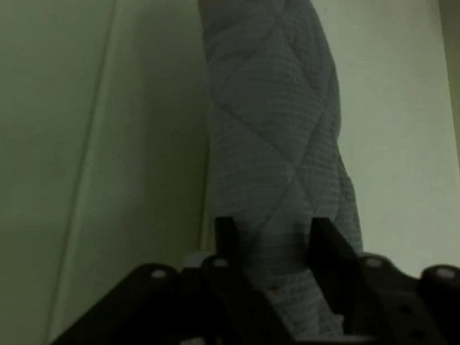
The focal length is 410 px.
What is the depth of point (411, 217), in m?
0.44
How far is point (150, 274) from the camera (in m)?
0.12
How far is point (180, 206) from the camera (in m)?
0.25
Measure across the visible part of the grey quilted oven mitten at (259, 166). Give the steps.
Actual span: about 6.2 cm
Edges: (209, 174), (340, 155)
Span in the image = sqrt((340 - 209)^2 + (174 - 155)^2) = 132 px
